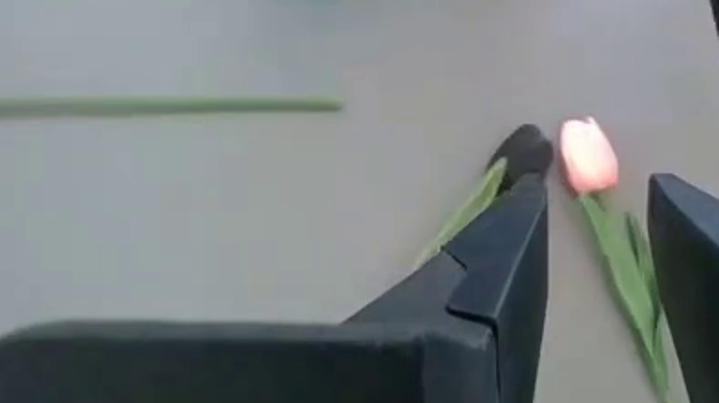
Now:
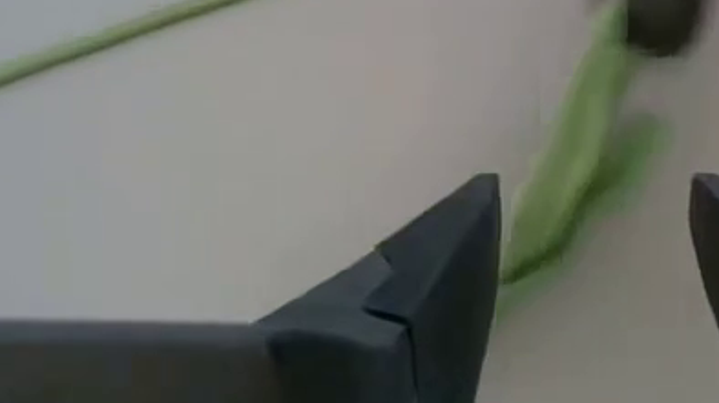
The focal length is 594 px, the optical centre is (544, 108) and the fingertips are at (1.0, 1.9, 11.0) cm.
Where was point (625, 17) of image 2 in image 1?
[502, 178]
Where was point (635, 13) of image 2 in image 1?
[507, 177]
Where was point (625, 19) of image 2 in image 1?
[501, 176]
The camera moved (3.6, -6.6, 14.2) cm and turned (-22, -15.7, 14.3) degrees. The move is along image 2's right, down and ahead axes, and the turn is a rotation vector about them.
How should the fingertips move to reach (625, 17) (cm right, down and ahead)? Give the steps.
Match in image 1: (502, 178)
Lens distortion: small
Without the rotation = (502, 178) rotated by (22, 15.7, -14.3) degrees = (658, -67)
Parallax in y = -67 - 17 = -84 px
Pixels from centre = -67 - 108 = -175 px
Depth = (focal length · move down - pixels from centre · move ahead) / parallax = (594 · (-6.6) - (-175) · 14.2) / (-84) = (-3920.4 - (-2485)) / (-84) = -1435.4 / (-84) = 17.1 cm
Right of the camera = (x - centre x) · depth / focal length = (625 - 544) · 17.1 / 594 = 2.3 cm
Down from the camera = (y - centre y) · depth / focal length = (17 - 108) · 17.1 / 594 = -2.6 cm
Offset = (right, down, depth) - fingertips = (2.3, -2.6, 17.1) - (1.0, 1.9, 11.0) = (1.3, -4.5, 6.1) cm
Would the fingertips close on that exact spot? no
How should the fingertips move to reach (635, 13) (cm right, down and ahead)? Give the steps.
Match in image 1: (507, 177)
Lens distortion: small
Without the rotation = (507, 177) rotated by (22, 15.7, -14.3) degrees = (663, -69)
Parallax in y = -69 - 13 = -82 px
Pixels from centre = -69 - 108 = -177 px
Depth = (focal length · move down - pixels from centre · move ahead) / parallax = (594 · (-6.6) - (-177) · 14.2) / (-82) = (-3920.4 - (-2513.4)) / (-82) = -1407 / (-82) = 17.2 cm
Right of the camera = (x - centre x) · depth / focal length = (635 - 544) · 17.2 / 594 = 2.6 cm
Down from the camera = (y - centre y) · depth / focal length = (13 - 108) · 17.2 / 594 = -2.8 cm
Offset = (right, down, depth) - fingertips = (2.6, -2.8, 17.2) - (1.0, 1.9, 11.0) = (1.6, -4.7, 6.2) cm
Would the fingertips close on that exact spot? no
